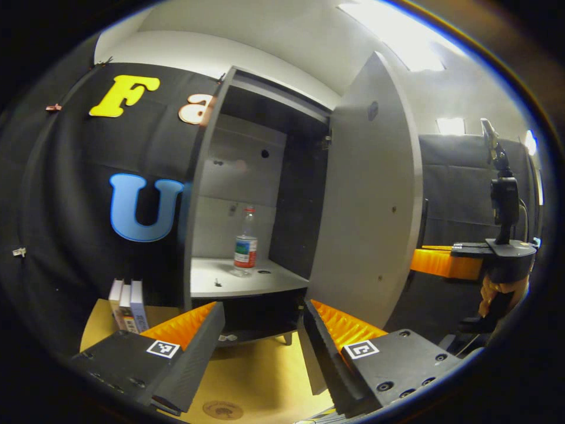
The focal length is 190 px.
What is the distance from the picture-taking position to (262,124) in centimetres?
70.6

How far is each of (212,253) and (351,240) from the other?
49.2cm

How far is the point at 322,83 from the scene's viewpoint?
145.1 cm

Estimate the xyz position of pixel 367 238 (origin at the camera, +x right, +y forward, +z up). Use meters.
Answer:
(0.200, 0.405, -0.070)

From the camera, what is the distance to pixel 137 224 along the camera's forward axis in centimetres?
60.0

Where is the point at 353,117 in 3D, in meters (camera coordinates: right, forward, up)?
(0.214, 0.459, 0.311)

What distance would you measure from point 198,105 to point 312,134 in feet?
2.014

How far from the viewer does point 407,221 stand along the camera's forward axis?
320mm

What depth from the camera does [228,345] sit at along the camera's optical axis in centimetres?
38.9

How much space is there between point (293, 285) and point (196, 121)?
899 mm

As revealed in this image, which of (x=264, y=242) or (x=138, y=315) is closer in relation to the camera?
(x=138, y=315)

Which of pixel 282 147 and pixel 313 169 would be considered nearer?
pixel 313 169

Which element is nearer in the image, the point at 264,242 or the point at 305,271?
the point at 305,271

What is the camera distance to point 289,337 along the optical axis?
56.5 centimetres

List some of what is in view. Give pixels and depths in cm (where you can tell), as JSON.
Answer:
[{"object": "bottle", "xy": [245, 250], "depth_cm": 51.7}, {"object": "cabinet door", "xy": [368, 194]}, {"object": "wooden table", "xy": [265, 377]}, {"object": "round coaster", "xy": [222, 410]}]

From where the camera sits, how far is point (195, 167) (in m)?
0.340

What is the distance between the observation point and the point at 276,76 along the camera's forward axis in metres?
1.198

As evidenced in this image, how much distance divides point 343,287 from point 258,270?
0.305 m
